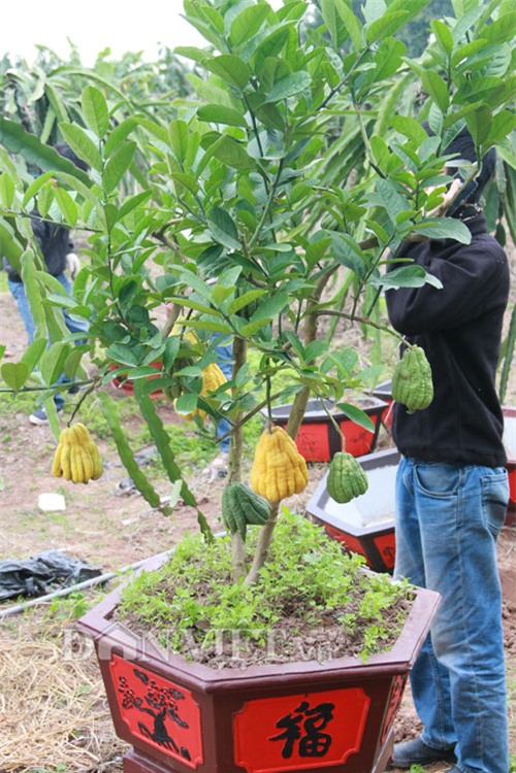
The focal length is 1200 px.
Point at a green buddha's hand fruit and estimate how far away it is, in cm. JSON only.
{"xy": [413, 380], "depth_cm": 245.3}
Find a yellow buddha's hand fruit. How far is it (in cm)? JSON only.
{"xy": [278, 466], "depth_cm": 252.7}
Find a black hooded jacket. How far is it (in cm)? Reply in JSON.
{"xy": [456, 348], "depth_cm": 301.8}
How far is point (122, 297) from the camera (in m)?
2.471
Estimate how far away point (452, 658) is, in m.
3.072
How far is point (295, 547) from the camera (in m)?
2.991
